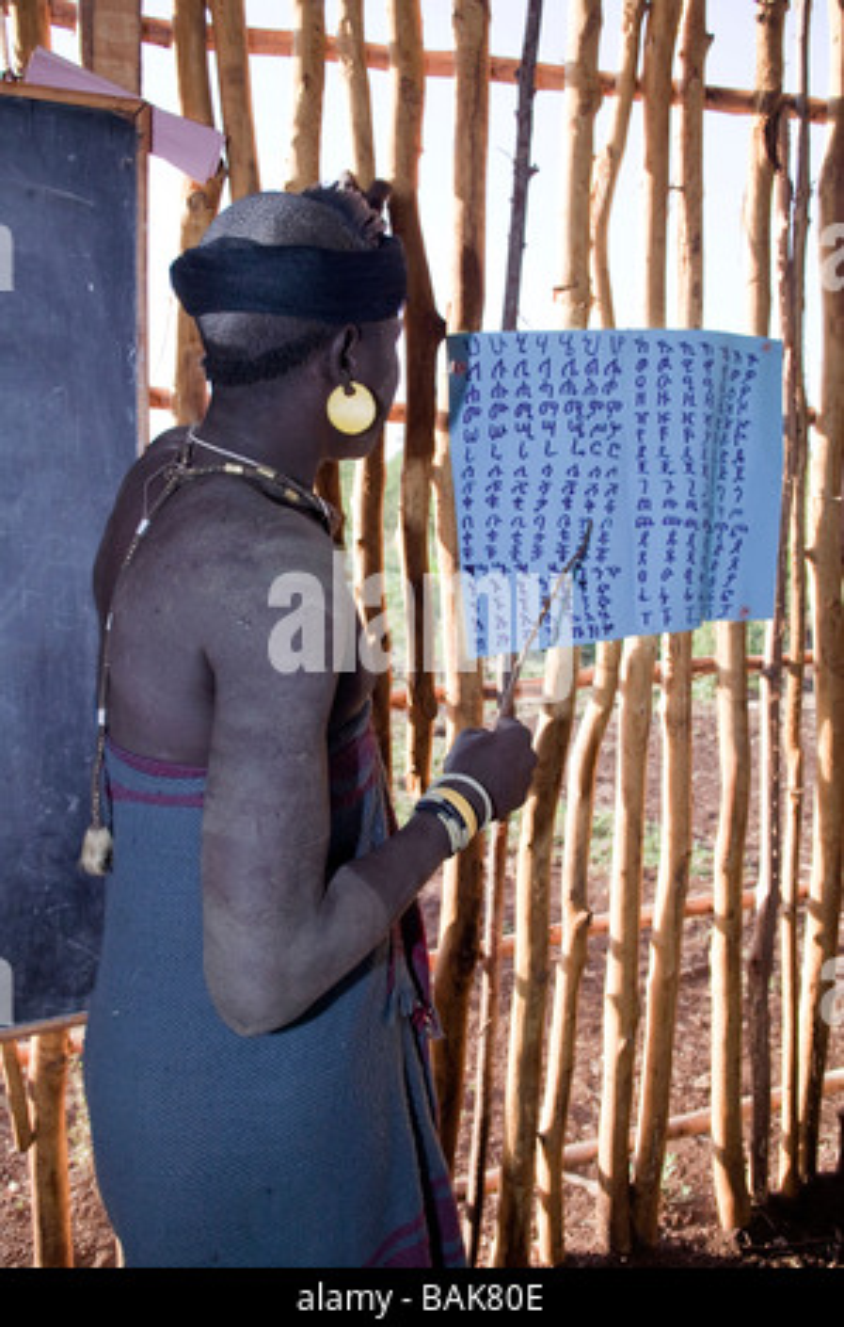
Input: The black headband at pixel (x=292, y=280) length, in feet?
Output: 0.6
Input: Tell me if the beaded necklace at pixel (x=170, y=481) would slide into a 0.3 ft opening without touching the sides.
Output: Nope.
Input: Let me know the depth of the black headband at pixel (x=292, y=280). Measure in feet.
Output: 4.1
